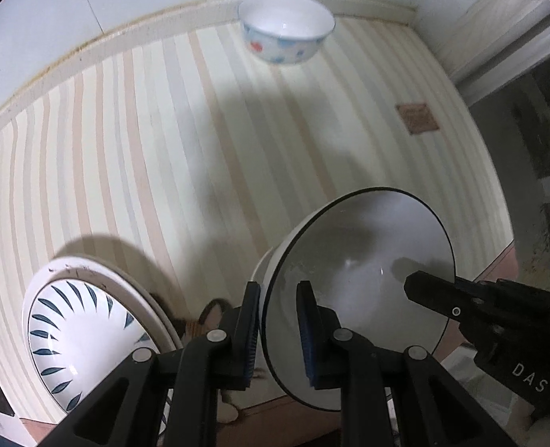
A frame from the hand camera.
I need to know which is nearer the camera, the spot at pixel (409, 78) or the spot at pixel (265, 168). The spot at pixel (265, 168)
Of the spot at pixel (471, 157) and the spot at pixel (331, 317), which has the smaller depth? The spot at pixel (331, 317)
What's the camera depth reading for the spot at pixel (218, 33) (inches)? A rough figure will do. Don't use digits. Ten inches
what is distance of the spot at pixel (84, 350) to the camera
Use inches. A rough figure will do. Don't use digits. Seven inches
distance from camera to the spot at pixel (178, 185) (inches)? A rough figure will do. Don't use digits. Nine inches
